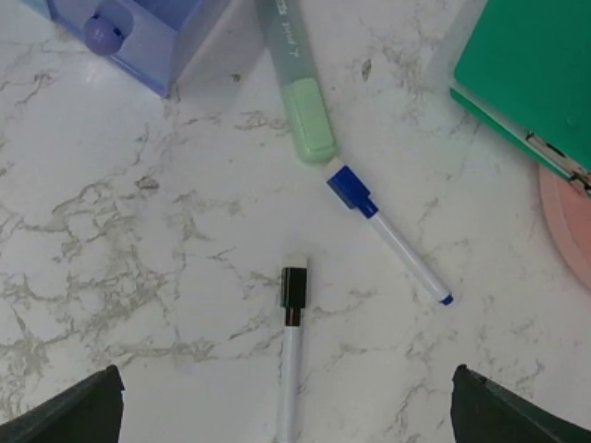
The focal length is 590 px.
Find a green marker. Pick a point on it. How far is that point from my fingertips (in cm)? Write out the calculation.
Where the fingertips would meet: at (284, 386), depth ≈ 14.9 cm
Green marker: at (280, 18), depth ≈ 34.1 cm
Forward = object depth - fingertip depth = 34.1 - 14.9 = 19.2 cm
Right of the fingertips ≈ -0.5 cm
Down from the fingertips ≈ -18.8 cm
Straight-line distance = √(forward² + right² + down²) = √(19.2² + (-0.5)² + (-18.8)²) = 26.9 cm
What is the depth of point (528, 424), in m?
0.104
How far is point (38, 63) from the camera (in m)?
0.319
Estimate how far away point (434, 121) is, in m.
0.366
